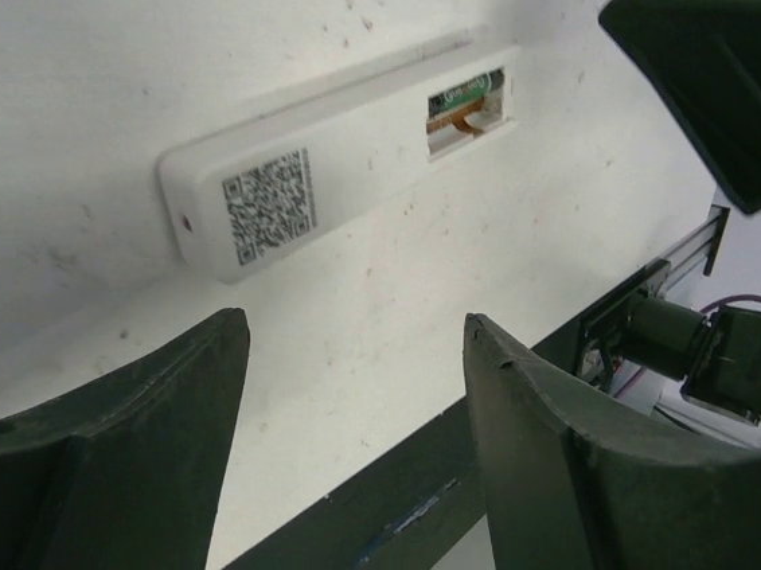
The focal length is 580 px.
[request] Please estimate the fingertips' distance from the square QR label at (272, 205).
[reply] Approx. 39 millimeters
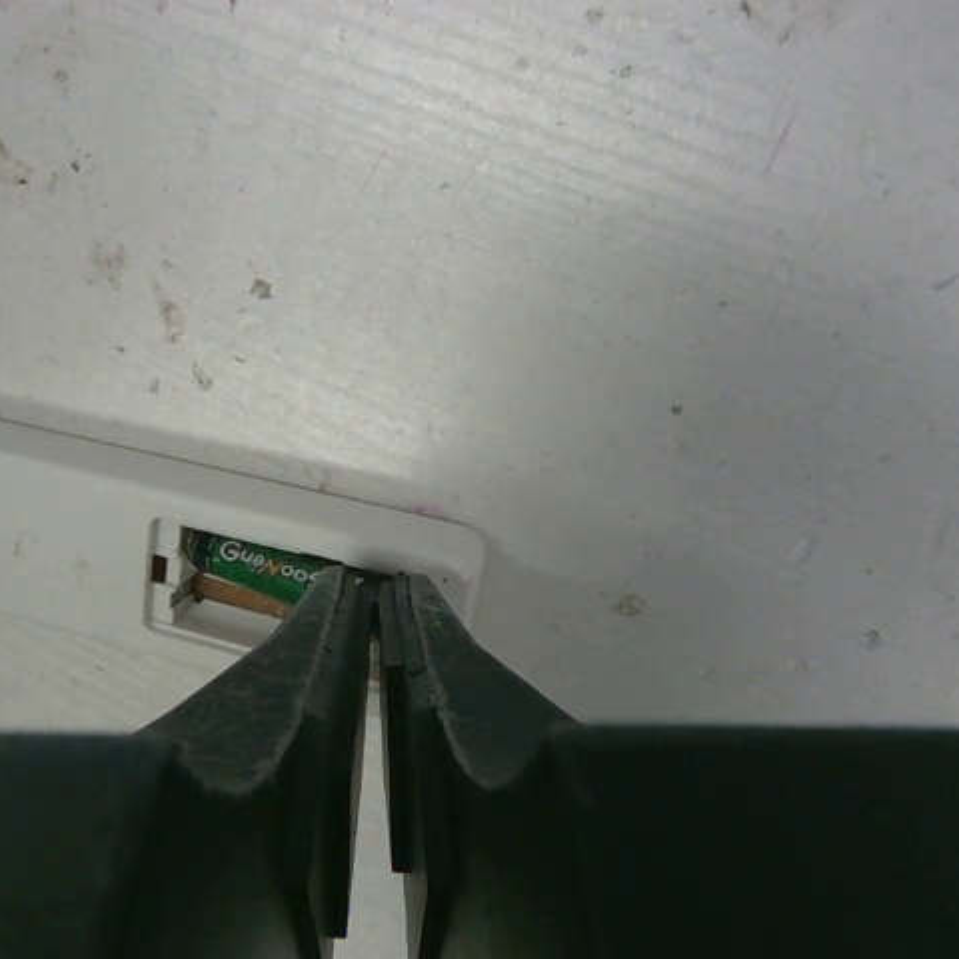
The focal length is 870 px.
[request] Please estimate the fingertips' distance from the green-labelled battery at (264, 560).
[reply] Approx. 26 millimeters
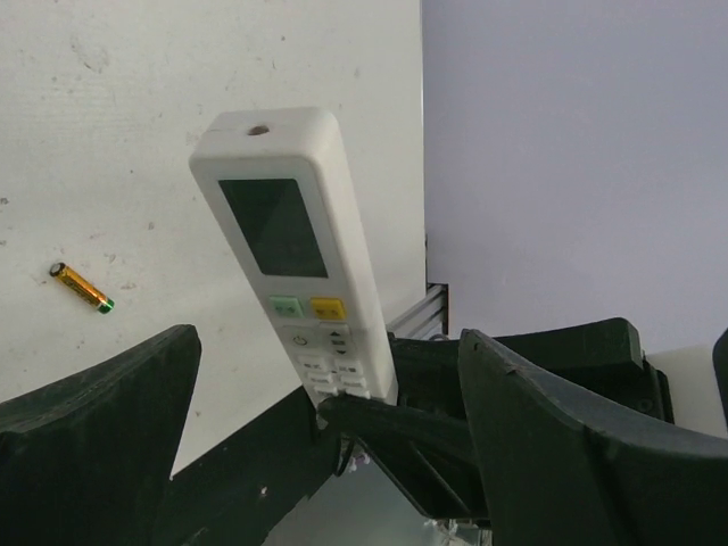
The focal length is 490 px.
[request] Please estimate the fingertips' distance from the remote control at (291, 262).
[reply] Approx. 25 millimeters
